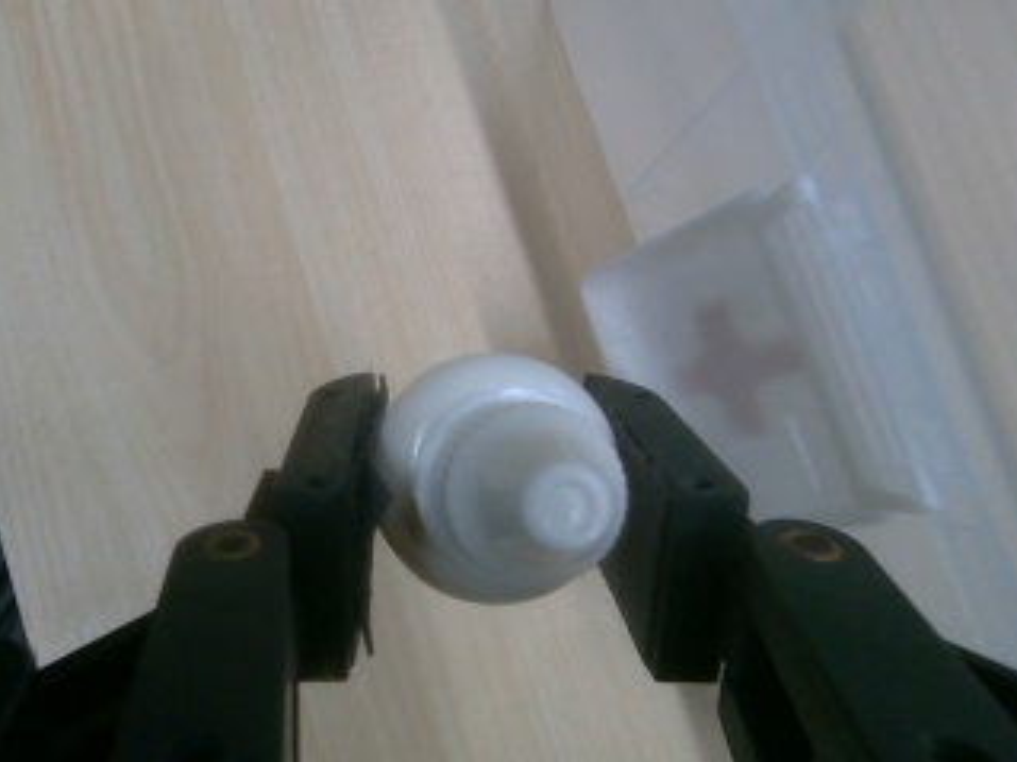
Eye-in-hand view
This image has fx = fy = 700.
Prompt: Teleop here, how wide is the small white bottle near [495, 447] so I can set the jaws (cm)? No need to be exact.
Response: 3 centimeters.

